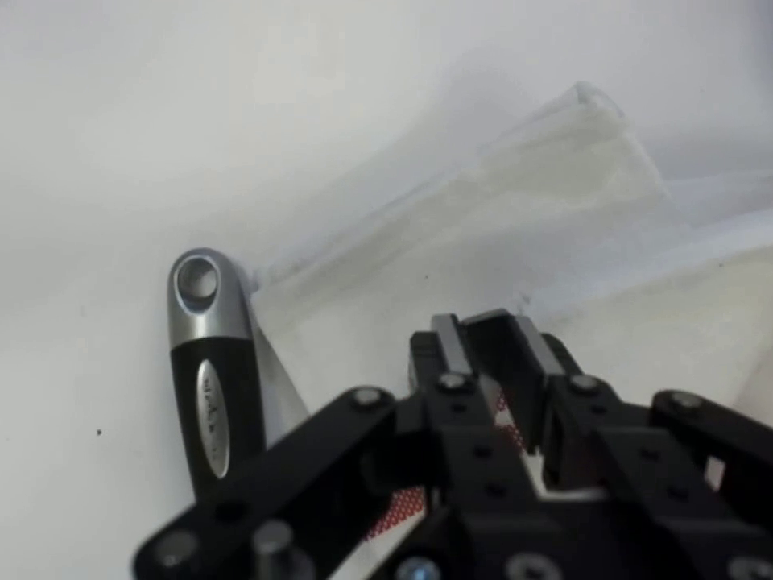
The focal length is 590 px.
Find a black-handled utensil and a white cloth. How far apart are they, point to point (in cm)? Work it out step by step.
Black-handled utensil: at (208, 315), depth ≈ 19.8 cm
White cloth: at (663, 272), depth ≈ 17.1 cm
Offset across the image ≈ 13.9 cm
Depth offset = 19.8 − 17.1 = 2.7 cm
Distance = √(offset across the image² + depth offset²) = √(13.9² + 2.7²) = 14.2 cm
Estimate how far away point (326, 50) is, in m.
0.22
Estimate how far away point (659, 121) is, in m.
0.22
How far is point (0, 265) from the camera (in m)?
0.22
